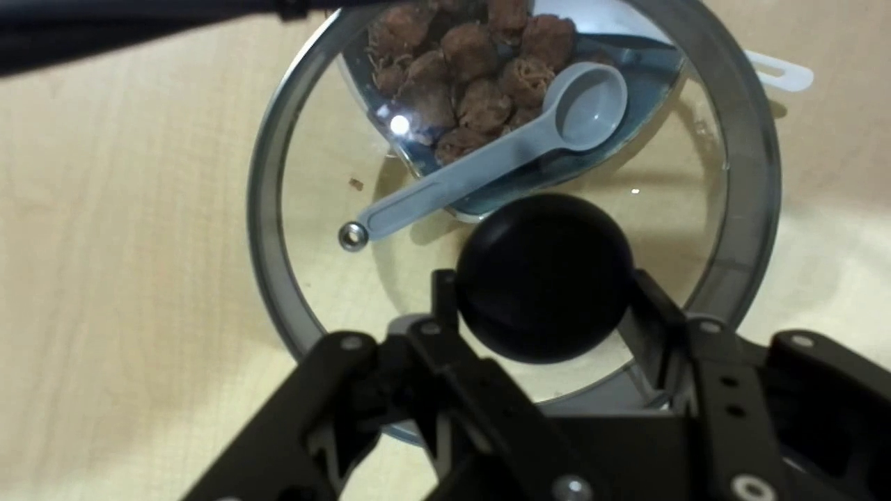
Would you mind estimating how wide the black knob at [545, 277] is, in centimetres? 5.3cm, roughly.
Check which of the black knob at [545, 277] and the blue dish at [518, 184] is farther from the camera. The blue dish is further.
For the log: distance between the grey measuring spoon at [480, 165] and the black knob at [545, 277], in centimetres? Looks like 12.6cm.
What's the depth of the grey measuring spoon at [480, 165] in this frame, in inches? It's about 10.3in away.
